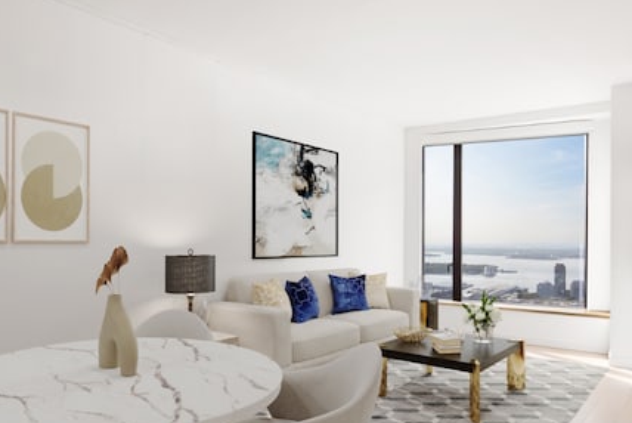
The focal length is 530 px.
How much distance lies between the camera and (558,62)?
4477 mm

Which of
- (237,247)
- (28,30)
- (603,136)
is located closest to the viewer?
(28,30)

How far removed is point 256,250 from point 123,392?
3.26m

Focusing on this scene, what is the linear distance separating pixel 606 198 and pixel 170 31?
4781mm

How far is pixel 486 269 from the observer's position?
6.58 metres

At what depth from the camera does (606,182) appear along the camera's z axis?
19.0ft

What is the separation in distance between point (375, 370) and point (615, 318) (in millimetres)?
4129

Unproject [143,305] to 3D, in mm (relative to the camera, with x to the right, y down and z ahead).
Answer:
(-1246, 684, 3819)

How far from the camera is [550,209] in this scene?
619cm

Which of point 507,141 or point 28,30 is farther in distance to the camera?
point 507,141

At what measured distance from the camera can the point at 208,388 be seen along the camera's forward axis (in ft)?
5.12

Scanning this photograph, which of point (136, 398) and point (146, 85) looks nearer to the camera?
point (136, 398)

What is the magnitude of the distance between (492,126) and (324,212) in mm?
2393

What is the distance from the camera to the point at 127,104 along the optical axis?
12.5 feet

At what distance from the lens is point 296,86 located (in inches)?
206

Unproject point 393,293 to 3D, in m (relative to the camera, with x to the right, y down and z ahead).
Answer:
(0.83, 0.88, 5.61)

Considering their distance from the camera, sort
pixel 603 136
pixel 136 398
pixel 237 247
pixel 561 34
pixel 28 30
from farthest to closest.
pixel 603 136 > pixel 237 247 > pixel 561 34 > pixel 28 30 > pixel 136 398

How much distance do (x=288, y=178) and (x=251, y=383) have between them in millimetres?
3657

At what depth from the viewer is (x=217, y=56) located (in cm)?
439

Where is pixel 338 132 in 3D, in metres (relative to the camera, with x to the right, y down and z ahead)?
(0.26, -0.87, 5.92)

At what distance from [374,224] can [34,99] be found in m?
4.06

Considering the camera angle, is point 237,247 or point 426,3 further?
point 237,247

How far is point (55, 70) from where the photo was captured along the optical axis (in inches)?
133
